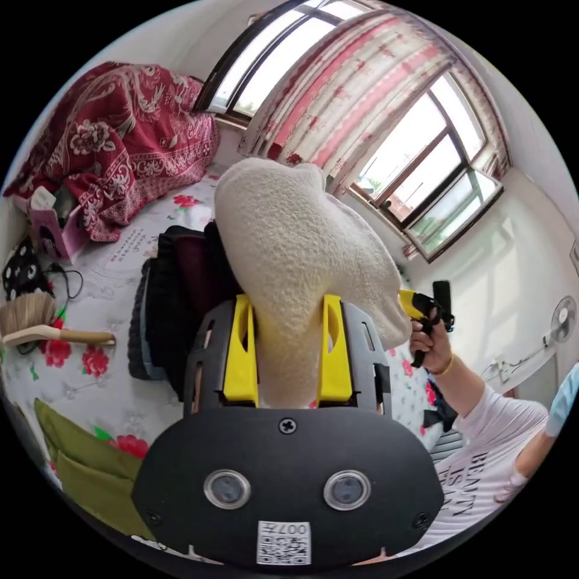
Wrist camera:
<question>Could you tell me how far apart the spot at (x=348, y=417) and the spot at (x=330, y=422) really are? In cm, please. Answer in a sentence.</question>
<answer>Between the spot at (x=348, y=417) and the spot at (x=330, y=422), the distance is 0.7 centimeters.</answer>
<question>How far does the spot at (x=330, y=422) lie from the point of view of this shot? In cm, please. Answer in a sentence.</question>
<answer>Judging by eye, the spot at (x=330, y=422) is 4.7 centimeters from the camera.</answer>
<question>Find the depth of the spot at (x=318, y=438). In cm, please. Answer in a sentence.</question>
<answer>Judging by eye, the spot at (x=318, y=438) is 4.3 centimeters from the camera.</answer>
<question>Give the depth of the spot at (x=346, y=420) relative to the camera. In cm, please. Answer in a sentence.</question>
<answer>In camera coordinates, the spot at (x=346, y=420) has a depth of 4.7 centimeters.</answer>
<question>I'm wondering how far the spot at (x=296, y=415) is from the spot at (x=318, y=438). In cm, please. Answer in a sentence.</question>
<answer>Measured point to point, the spot at (x=318, y=438) and the spot at (x=296, y=415) are 1.1 centimeters apart.</answer>
<question>Depth estimate for the spot at (x=304, y=416), please. In cm, please. Answer in a sentence.</question>
<answer>The image puts the spot at (x=304, y=416) at a depth of 4.9 centimeters.</answer>
